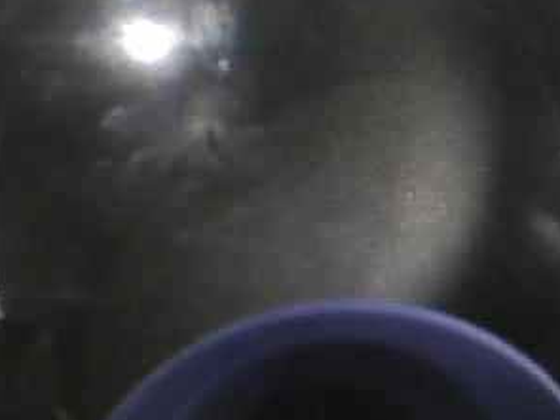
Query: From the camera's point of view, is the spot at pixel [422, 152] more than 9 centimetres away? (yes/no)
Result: yes
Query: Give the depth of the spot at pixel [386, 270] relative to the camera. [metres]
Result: about 0.224 metres
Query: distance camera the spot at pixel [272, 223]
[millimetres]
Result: about 217 millimetres
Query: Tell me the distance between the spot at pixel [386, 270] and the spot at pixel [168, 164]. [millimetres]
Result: about 58 millimetres
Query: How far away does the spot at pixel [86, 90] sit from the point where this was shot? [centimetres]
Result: about 19.7 centimetres
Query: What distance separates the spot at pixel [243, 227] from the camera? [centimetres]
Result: about 21.6 centimetres
